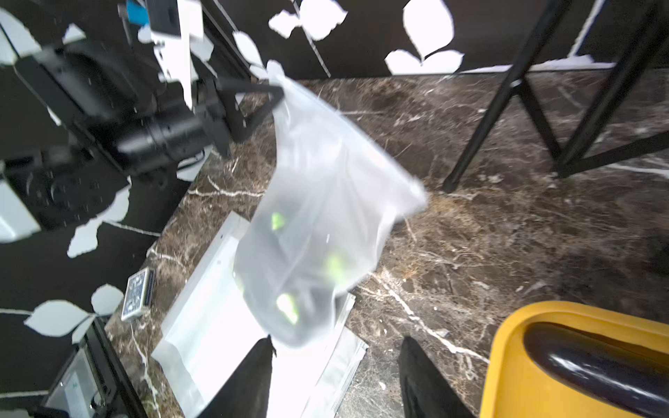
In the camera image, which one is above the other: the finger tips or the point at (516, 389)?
The finger tips

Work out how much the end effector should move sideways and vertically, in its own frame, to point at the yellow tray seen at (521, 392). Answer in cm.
Right 18.0 centimetres and down 15.2 centimetres

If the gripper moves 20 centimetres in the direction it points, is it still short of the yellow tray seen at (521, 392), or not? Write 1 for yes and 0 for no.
0

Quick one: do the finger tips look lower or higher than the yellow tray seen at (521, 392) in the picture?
Higher

